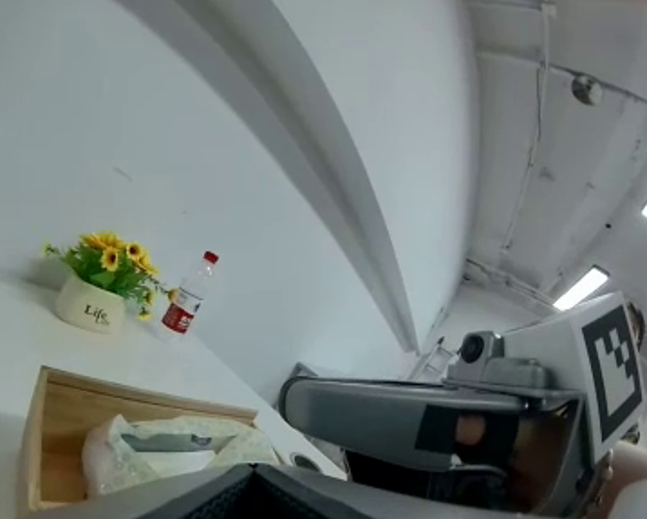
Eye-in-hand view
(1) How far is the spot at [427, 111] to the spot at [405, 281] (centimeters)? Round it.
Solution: Approximately 95 centimeters.
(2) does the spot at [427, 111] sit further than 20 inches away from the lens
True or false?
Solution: True.
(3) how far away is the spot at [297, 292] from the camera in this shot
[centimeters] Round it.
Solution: Approximately 112 centimeters.
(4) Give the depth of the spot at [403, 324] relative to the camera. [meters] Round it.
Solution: Approximately 2.85 meters.
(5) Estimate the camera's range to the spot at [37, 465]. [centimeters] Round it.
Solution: Approximately 5 centimeters.
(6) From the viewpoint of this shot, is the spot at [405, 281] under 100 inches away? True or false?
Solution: True.
